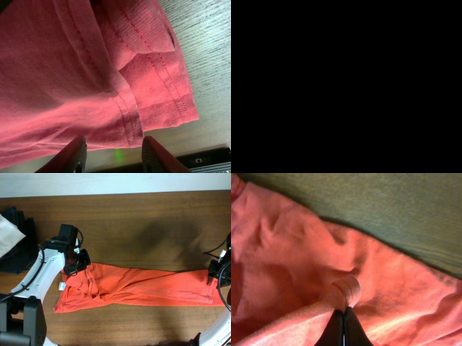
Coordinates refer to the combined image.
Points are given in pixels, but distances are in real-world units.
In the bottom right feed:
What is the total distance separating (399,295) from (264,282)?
15.7 centimetres

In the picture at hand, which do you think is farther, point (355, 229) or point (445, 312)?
point (445, 312)

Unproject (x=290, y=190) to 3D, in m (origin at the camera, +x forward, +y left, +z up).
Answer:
(0.131, 0.047, 0.058)

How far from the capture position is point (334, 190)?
0.140 meters

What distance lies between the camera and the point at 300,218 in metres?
0.137

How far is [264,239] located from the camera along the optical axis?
13.5 centimetres

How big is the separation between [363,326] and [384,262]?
8.2 centimetres

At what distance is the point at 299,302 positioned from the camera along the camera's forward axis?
16.0cm

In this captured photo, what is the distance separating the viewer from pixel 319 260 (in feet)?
0.511

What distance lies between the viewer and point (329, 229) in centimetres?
14.9

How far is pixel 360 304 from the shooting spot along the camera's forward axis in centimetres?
18.8

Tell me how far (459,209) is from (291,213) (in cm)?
19.1

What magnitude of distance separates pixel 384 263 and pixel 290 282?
0.104 meters

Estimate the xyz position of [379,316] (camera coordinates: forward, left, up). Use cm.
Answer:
(19.5, -4.2, -7.1)

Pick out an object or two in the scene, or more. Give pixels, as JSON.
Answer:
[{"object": "orange cloth", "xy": [350, 288]}]

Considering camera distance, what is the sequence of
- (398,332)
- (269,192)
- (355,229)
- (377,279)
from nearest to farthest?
(269,192) → (355,229) → (377,279) → (398,332)

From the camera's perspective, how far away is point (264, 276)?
0.468 feet

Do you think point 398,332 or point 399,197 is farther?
point 398,332
